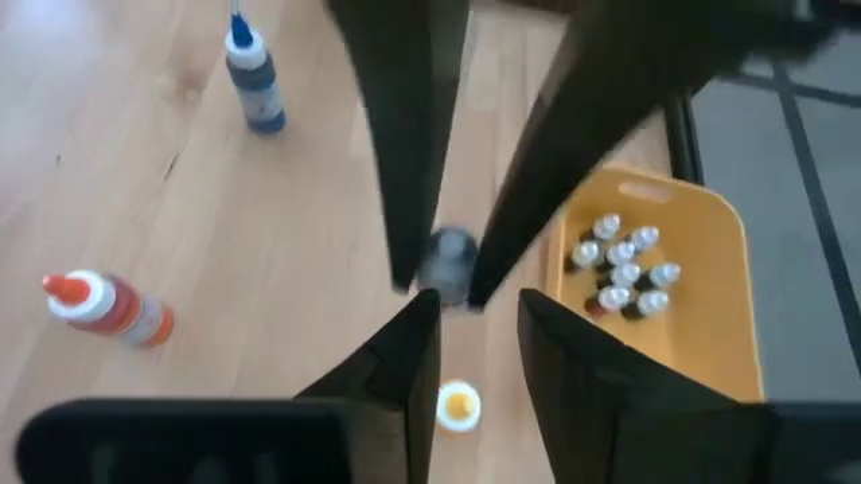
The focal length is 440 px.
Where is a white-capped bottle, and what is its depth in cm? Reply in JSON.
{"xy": [653, 301], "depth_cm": 35.5}
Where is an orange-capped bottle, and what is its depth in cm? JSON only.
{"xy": [102, 308], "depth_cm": 24.6}
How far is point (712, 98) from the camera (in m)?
1.67
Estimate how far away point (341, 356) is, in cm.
34.0
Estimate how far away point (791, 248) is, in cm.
146.4
